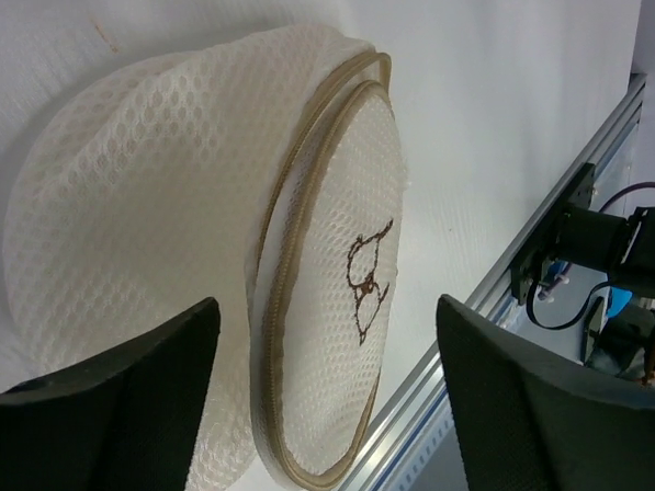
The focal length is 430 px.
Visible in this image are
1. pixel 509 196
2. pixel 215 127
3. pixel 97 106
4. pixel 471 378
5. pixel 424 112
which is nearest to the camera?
pixel 471 378

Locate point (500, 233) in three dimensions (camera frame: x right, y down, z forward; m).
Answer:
(0.164, -0.011, 0.405)

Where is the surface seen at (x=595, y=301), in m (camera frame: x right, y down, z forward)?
(0.504, 0.106, 0.799)

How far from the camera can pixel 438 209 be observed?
309mm

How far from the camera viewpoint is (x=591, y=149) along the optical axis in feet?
1.74

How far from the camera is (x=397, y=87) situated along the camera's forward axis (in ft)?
0.79

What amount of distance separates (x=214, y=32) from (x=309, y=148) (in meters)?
0.07

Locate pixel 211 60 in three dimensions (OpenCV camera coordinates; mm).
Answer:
(-43, -69, 160)

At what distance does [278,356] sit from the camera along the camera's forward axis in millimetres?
132

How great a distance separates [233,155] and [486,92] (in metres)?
0.22

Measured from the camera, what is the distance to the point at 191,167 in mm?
168

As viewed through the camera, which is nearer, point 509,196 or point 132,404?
point 132,404

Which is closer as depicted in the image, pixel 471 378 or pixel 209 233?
pixel 471 378

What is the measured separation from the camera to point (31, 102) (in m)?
0.13

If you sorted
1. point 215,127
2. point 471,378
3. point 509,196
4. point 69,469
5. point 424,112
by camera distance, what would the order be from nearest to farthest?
1. point 69,469
2. point 471,378
3. point 215,127
4. point 424,112
5. point 509,196

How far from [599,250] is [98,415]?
495 mm

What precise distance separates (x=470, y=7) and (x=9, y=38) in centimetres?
24.8

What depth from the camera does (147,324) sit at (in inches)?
6.84

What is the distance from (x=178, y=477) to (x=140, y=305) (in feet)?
0.25

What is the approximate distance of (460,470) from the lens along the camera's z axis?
52.5 centimetres

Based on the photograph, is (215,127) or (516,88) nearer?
(215,127)

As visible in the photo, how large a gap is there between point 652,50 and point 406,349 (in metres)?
0.57

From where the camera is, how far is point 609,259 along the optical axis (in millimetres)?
441
